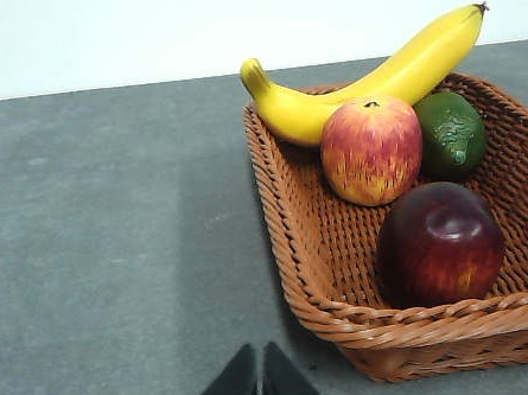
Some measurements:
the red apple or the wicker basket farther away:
The red apple.
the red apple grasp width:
2.6 in.
